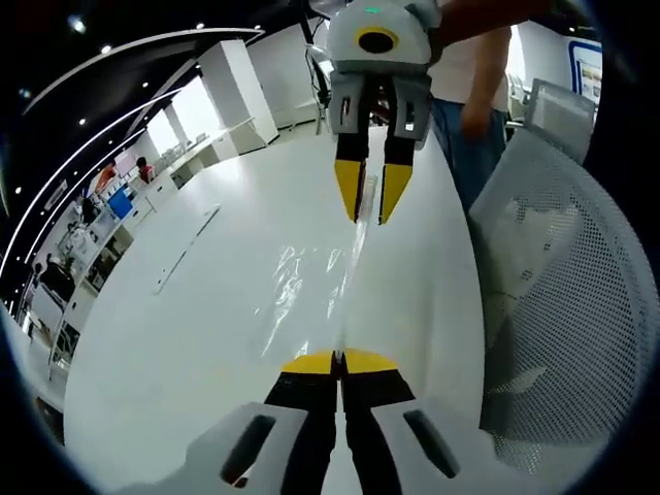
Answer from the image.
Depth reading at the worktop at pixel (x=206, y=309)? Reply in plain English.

The camera is separated from the worktop at pixel (x=206, y=309) by 300 mm.

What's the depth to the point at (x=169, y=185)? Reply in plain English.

The distance from the camera to the point at (x=169, y=185) is 1783 mm.

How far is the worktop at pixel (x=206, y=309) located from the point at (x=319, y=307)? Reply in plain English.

The direct distance between the worktop at pixel (x=206, y=309) and the point at (x=319, y=307) works out to 195 mm.

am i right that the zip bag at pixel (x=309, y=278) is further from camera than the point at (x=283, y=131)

Nope

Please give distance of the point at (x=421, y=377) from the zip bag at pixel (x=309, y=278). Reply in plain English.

The segment joining the point at (x=421, y=377) and the zip bag at pixel (x=309, y=278) has a length of 188 mm.

